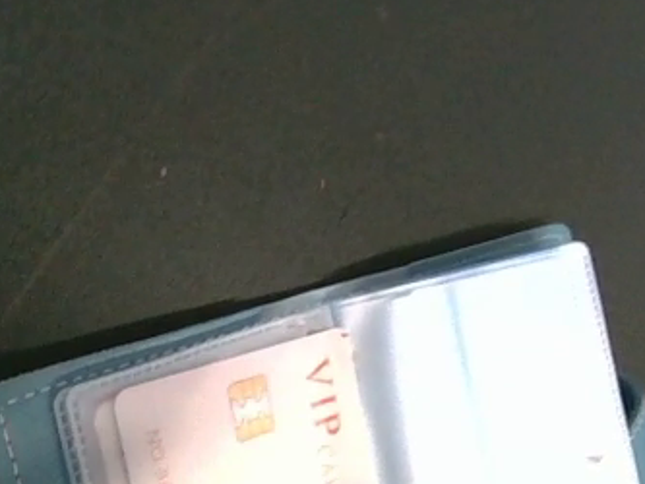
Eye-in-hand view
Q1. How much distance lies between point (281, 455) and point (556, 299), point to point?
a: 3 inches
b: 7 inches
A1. a

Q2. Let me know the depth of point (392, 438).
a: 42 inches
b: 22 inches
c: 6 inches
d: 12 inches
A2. c

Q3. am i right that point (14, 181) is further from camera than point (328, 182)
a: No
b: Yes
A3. a

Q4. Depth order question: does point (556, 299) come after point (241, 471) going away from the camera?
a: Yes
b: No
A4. a

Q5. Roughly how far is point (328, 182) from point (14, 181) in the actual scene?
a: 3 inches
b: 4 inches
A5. a

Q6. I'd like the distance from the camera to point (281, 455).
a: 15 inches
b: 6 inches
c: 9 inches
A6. b

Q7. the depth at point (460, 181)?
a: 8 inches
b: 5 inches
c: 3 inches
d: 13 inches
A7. a

